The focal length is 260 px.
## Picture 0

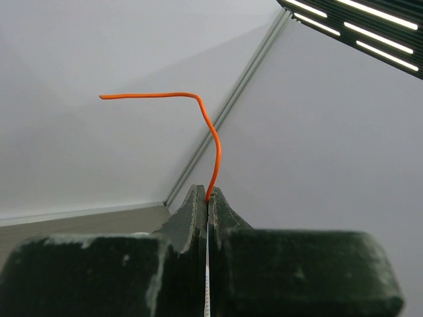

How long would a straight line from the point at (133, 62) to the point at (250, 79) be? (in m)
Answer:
0.466
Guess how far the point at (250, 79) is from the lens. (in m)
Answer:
0.987
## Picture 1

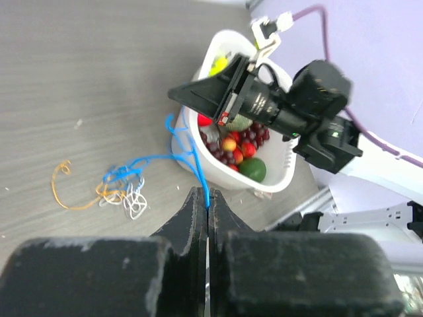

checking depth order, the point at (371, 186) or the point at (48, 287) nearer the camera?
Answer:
point at (48, 287)
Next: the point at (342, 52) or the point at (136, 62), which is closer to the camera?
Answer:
point at (136, 62)
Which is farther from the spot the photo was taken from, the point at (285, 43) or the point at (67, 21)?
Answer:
point at (285, 43)
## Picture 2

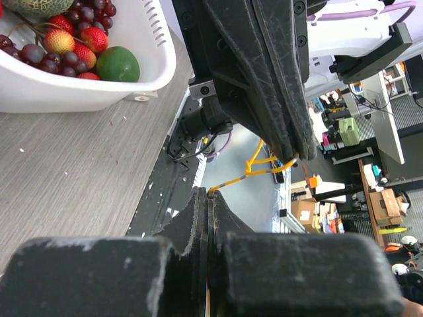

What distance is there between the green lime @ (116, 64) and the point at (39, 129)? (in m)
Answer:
0.145
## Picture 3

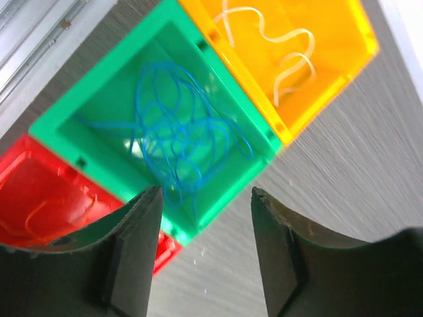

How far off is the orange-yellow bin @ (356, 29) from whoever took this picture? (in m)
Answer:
0.242
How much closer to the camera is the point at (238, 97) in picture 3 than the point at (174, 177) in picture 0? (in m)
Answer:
0.980
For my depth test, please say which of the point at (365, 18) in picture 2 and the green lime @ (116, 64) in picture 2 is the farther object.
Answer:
green lime @ (116, 64) in picture 2
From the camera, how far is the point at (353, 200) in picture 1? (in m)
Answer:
0.879
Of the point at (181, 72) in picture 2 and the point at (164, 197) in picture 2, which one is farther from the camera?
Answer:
point at (181, 72) in picture 2
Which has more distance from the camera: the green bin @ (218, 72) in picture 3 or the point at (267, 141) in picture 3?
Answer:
point at (267, 141) in picture 3
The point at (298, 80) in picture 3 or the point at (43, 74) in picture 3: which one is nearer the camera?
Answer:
point at (43, 74) in picture 3
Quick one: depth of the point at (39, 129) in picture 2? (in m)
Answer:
0.364
